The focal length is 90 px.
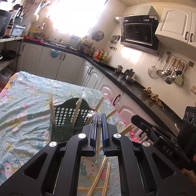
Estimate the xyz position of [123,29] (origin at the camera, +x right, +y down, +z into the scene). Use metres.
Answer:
(0.492, -1.299, 1.382)

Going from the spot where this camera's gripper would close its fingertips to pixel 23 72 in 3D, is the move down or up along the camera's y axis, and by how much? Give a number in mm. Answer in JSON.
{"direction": "up", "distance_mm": 211}

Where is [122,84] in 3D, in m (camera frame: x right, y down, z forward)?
(0.214, -0.116, 0.785)

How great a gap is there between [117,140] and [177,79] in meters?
1.123

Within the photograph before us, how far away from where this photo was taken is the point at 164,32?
0.647 metres

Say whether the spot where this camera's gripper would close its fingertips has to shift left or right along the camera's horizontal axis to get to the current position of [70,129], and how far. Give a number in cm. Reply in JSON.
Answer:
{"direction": "left", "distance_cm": 8.6}

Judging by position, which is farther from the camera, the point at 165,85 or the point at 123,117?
the point at 165,85

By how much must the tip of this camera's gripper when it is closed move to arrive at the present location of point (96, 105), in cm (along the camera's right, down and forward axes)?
(-1.0, 1.8, 50.6)

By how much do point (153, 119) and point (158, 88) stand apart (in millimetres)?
700

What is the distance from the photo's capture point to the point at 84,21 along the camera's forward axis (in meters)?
1.676

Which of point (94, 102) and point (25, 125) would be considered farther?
point (94, 102)

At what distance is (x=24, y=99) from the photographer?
359mm

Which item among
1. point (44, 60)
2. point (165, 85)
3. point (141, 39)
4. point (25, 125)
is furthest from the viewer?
point (44, 60)

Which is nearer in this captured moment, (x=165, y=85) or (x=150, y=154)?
(x=150, y=154)

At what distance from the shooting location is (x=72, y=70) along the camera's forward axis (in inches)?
67.13

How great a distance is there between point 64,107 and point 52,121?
0.081 meters

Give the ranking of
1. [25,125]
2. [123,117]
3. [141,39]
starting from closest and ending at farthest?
[25,125]
[123,117]
[141,39]

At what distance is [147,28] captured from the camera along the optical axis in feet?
2.959

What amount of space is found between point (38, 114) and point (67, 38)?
2029 millimetres

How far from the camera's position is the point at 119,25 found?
1.801 meters

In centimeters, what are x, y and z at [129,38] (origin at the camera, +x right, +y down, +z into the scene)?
(56.6, -107.6, 135.5)

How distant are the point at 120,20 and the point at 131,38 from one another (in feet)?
1.496

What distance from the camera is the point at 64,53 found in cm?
143.6

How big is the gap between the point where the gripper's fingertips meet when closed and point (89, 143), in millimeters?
60

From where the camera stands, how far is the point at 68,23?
5.141ft

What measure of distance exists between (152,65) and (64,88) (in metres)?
1.173

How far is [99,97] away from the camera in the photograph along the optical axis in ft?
2.458
